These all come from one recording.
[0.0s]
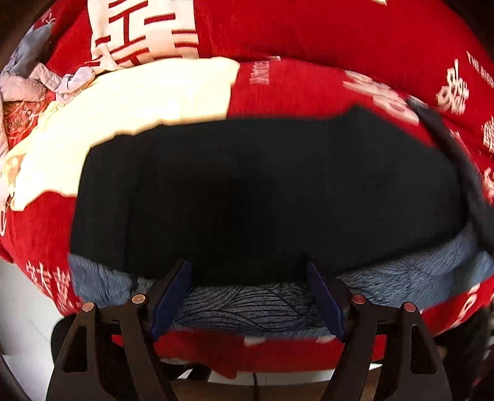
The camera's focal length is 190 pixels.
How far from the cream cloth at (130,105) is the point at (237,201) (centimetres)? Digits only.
26.4
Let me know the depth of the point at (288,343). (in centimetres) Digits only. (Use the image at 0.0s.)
12.0
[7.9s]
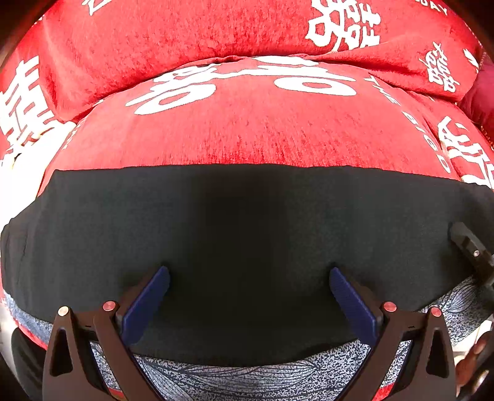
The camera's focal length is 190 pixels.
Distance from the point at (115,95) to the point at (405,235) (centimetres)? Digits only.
50.6
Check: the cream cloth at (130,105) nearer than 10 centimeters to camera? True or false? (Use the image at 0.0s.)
False
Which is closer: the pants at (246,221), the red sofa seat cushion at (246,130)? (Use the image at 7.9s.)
pants
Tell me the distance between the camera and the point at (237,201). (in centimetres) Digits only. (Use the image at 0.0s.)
13.5
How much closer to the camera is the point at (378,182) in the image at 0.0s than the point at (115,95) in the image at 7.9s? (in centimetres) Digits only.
13.9
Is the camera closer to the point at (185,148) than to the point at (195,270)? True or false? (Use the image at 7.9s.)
False
